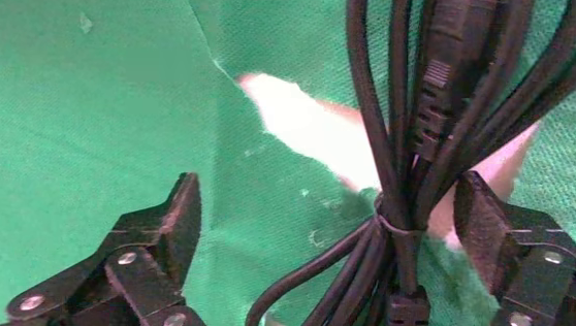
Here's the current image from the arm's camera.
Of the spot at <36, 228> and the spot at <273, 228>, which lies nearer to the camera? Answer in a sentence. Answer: I'd say the spot at <273, 228>.
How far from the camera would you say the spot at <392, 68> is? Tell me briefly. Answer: 5.4 inches or so.
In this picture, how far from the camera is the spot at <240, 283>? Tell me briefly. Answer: 9.2 inches from the camera.
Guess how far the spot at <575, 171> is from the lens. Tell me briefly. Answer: 5.9 inches or so.
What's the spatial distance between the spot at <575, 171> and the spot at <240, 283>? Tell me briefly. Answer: 6.3 inches or so.
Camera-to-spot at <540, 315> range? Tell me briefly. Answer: Depth: 3.5 inches.
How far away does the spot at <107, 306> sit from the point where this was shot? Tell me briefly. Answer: 4.1 inches.
